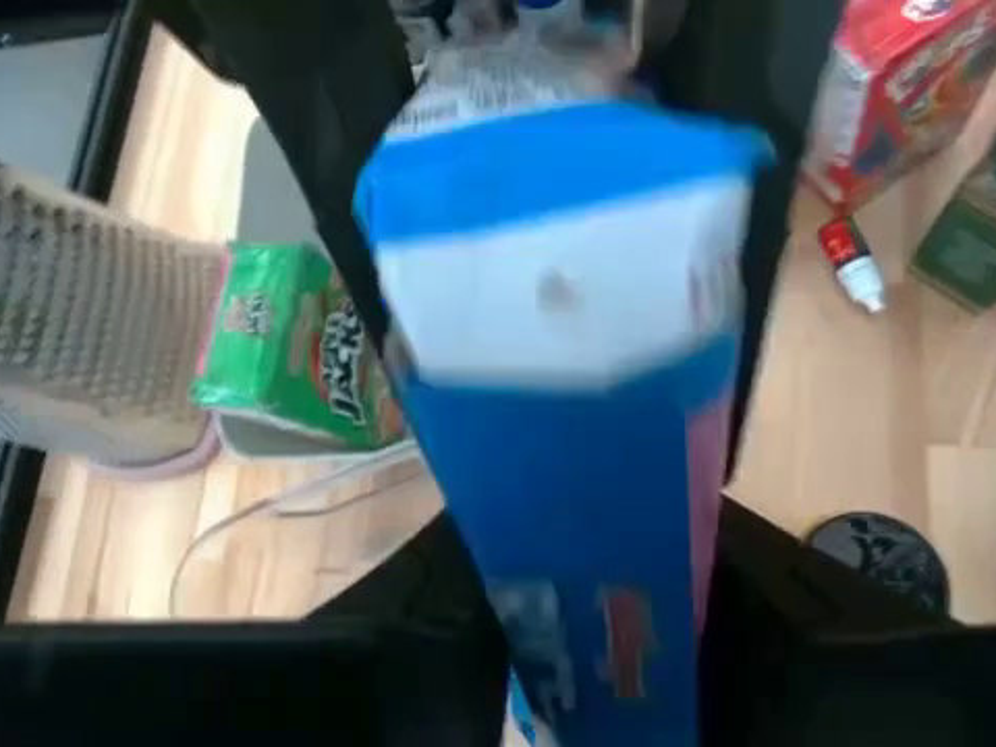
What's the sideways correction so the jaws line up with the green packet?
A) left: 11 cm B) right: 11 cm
A)
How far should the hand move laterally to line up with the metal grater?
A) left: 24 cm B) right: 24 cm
A)
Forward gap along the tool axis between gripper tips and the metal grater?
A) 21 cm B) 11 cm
A)
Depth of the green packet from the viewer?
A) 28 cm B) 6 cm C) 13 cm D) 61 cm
A)
